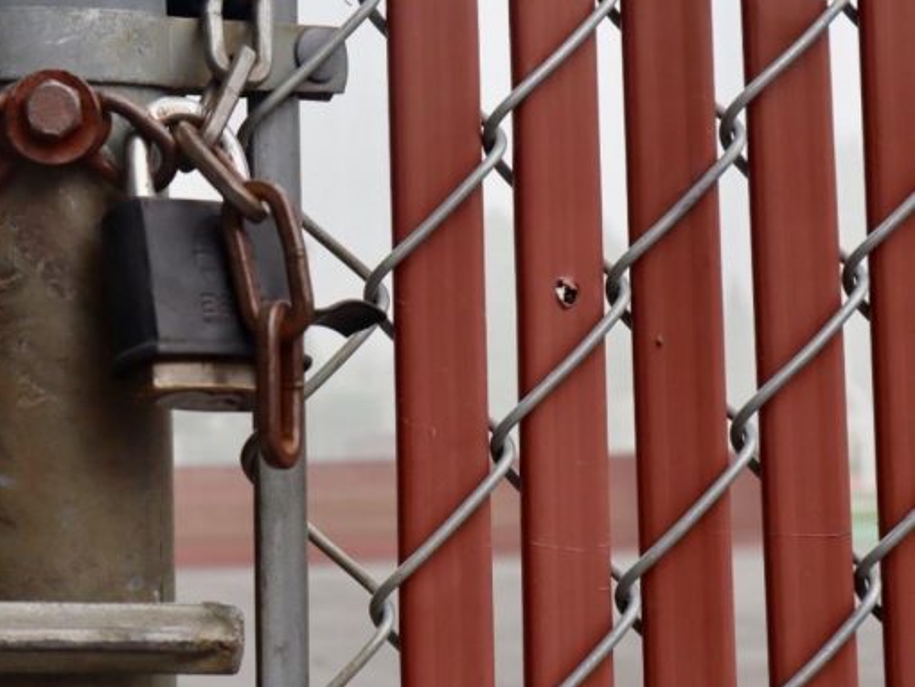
> With the gripper opened to 0.1 metres, will the black padlock fit between the fingers? Answer yes or no.
Yes
> The length of the black padlock is what?
About 0.081 metres
